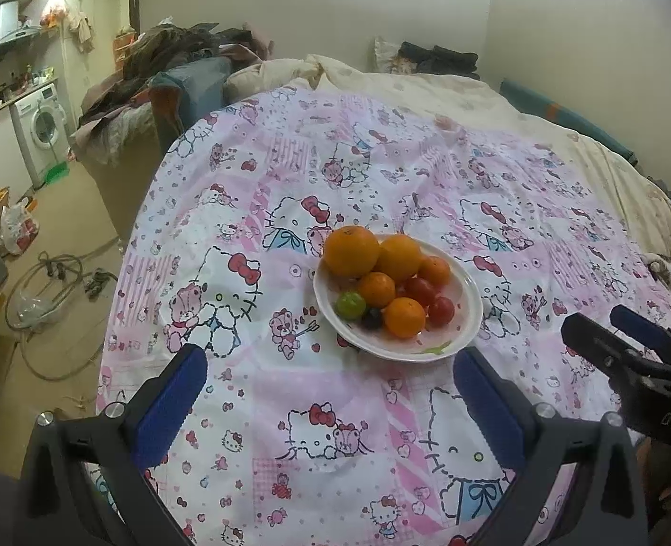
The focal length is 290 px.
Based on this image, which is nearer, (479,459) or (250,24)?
(479,459)

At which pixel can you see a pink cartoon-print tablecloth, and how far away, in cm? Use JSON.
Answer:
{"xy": [328, 434], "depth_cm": 21.9}

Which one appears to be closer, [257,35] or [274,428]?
[274,428]

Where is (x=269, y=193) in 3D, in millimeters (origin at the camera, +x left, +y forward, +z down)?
(105, 447, -127)

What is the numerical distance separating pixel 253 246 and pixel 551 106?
4.688ft

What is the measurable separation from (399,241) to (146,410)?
31.0 centimetres

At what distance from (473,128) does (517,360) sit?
855mm

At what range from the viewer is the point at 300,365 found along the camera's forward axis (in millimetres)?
262

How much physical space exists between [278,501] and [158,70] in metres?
0.977

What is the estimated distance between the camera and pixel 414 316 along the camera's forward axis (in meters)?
0.288

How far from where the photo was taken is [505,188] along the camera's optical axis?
0.532 meters

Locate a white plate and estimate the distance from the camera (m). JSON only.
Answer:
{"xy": [463, 320], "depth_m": 0.309}

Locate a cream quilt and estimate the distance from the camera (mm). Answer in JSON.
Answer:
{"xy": [422, 83], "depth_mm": 1112}

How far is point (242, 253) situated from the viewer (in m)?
0.334

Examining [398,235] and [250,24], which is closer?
[398,235]

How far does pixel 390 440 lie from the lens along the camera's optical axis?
8.78 inches

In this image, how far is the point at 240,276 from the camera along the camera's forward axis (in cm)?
30.8

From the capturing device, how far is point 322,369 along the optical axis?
26.4cm

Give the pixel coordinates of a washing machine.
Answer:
(43, 126)

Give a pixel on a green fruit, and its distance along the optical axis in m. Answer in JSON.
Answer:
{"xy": [350, 306], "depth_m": 0.296}

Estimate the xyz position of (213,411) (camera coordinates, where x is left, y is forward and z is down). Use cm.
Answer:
(10.1, 21.0, 11.6)

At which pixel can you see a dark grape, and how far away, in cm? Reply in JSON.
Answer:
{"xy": [373, 319], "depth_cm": 30.0}

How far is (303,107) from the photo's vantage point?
0.661 meters
